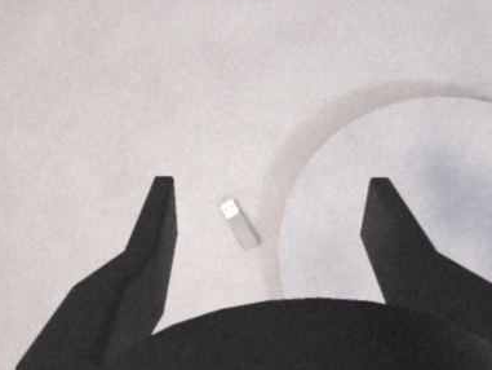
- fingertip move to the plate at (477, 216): 6.5 inches to the right, 4.9 inches down, 6.2 inches forward
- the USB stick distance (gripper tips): 9.4 inches
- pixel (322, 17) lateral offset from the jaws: 2.5 inches to the right
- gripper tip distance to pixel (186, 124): 10.7 inches
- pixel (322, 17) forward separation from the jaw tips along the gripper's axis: 10.9 inches
